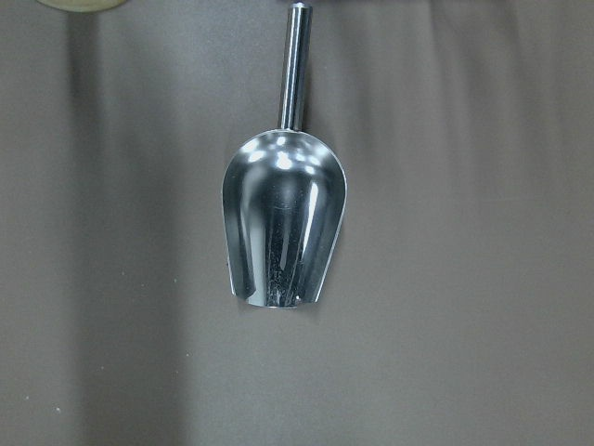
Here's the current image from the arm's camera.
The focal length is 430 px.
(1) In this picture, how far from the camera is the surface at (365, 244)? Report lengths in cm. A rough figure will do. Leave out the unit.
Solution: 38
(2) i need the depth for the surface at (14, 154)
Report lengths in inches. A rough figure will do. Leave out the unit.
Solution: 14
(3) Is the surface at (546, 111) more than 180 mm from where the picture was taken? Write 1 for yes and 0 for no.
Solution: 1
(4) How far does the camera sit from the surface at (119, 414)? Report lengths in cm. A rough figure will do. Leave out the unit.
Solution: 36
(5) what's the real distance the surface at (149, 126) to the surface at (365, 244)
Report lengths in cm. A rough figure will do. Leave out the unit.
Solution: 21
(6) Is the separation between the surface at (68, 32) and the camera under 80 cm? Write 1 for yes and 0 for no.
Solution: 1
